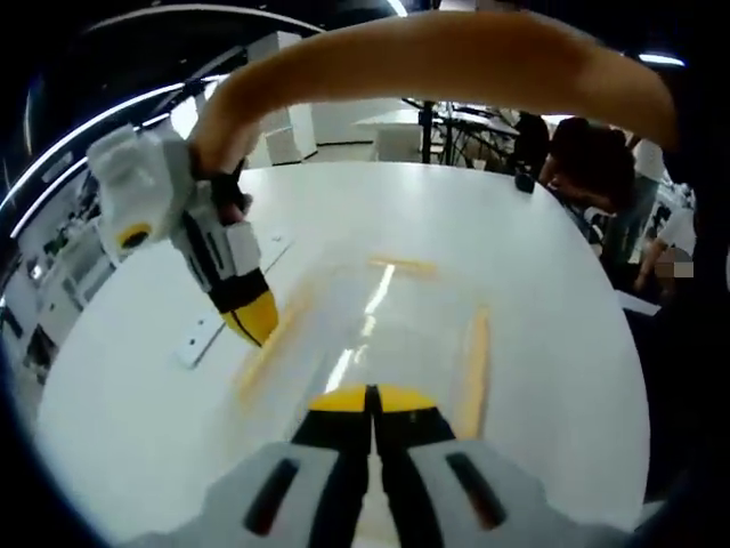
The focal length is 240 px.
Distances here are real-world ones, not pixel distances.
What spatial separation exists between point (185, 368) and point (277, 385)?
0.14m

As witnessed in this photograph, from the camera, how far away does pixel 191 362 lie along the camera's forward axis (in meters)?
0.22

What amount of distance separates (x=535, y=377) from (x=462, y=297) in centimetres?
13.2

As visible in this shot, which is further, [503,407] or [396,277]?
[396,277]

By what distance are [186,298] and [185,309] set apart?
29mm

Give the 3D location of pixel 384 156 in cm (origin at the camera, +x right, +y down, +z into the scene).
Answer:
(15.4, -116.9, 223.0)

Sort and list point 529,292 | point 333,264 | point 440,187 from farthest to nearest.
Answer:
point 440,187
point 333,264
point 529,292

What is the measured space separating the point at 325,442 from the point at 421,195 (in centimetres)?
51.0

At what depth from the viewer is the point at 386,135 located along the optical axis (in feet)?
6.76

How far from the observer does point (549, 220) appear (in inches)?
16.18

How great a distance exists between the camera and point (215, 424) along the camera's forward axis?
168 millimetres

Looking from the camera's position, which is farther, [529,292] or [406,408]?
[529,292]

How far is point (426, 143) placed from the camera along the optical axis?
2.830 feet

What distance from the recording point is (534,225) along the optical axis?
1.297 ft

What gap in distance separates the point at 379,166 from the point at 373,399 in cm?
71.0

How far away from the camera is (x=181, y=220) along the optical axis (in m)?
0.13

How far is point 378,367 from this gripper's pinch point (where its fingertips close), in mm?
103

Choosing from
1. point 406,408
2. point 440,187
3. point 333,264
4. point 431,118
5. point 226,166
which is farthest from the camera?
point 431,118

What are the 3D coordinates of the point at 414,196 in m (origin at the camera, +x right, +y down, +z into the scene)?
(0.097, -0.165, 0.500)

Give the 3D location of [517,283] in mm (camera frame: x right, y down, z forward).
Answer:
(201, 14, 285)

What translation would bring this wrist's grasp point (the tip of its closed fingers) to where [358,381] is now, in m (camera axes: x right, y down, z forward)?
(-0.008, 0.051, 0.084)

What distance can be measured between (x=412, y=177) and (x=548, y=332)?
50.7cm

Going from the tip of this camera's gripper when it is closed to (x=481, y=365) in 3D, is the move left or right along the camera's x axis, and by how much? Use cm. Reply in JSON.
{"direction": "right", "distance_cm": 11.3}

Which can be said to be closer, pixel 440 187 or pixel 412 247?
pixel 412 247

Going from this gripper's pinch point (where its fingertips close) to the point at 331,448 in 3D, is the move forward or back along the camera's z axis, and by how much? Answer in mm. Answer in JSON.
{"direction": "back", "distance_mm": 62}

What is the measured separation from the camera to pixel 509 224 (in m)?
0.40

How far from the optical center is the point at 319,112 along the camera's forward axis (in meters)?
4.00
